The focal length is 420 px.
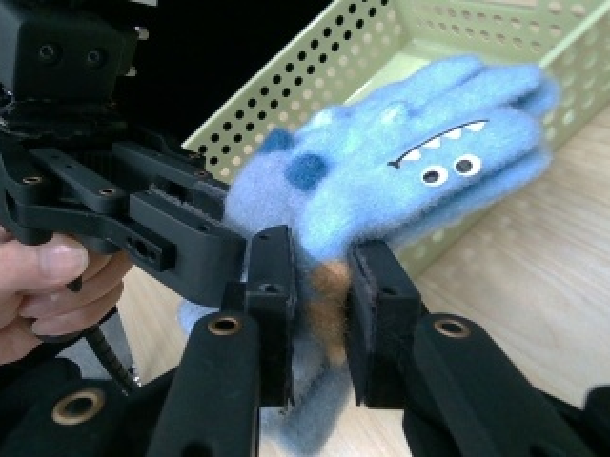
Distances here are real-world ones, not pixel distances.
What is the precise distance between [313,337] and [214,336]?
37mm

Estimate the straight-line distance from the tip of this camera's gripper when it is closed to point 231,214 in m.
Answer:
0.026

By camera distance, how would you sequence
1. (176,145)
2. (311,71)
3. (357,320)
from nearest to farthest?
(357,320)
(176,145)
(311,71)

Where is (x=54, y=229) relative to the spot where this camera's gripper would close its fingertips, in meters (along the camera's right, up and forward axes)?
(-0.077, 0.008, 0.008)

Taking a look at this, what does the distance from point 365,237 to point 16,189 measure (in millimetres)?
103

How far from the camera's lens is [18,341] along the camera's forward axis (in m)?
0.186

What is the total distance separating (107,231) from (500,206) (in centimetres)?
24.1

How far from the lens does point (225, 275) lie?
114mm

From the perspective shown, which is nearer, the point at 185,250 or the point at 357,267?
the point at 357,267

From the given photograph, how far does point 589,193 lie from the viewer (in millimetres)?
254

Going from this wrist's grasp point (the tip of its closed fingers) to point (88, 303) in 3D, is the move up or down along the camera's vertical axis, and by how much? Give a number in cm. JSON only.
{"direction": "down", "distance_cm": 2.7}

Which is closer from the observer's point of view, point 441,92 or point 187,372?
point 187,372

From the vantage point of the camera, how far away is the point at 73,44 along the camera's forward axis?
0.149m

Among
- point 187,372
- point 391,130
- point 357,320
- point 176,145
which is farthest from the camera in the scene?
point 176,145

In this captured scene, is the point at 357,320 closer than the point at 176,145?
Yes

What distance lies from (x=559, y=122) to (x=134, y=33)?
0.795ft

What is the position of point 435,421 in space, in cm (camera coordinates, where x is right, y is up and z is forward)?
(2.0, -2.9, 6.4)

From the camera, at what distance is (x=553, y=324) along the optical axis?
226 mm

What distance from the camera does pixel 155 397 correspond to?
0.193 ft

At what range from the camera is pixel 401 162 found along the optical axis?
99 millimetres

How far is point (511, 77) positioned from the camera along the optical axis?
0.107m

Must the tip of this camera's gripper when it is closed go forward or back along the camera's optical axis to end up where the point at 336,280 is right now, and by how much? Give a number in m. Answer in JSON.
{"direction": "back", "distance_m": 0.019}

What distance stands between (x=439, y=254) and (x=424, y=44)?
0.226m

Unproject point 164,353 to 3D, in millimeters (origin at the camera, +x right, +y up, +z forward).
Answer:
(-122, -109, 350)

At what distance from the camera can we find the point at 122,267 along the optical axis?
0.186 m

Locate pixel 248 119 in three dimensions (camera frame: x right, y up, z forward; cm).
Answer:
(-5.1, 9.8, 36.7)

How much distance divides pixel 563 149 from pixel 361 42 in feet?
0.648
